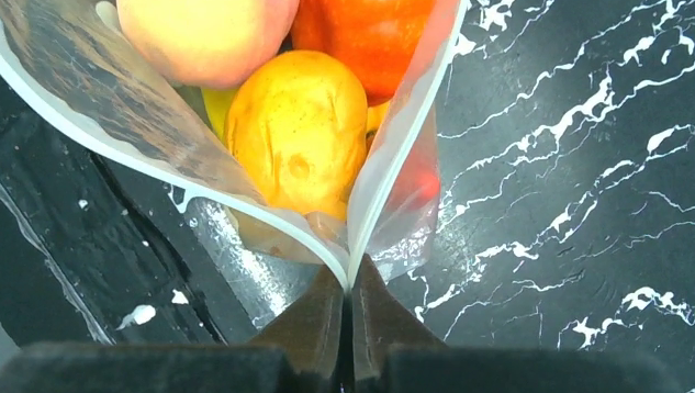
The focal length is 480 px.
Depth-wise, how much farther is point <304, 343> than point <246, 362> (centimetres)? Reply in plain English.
Depth difference is 4.7 cm.
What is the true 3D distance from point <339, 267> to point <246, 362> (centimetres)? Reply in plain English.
9.1 cm or so.
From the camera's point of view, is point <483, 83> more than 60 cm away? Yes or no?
no
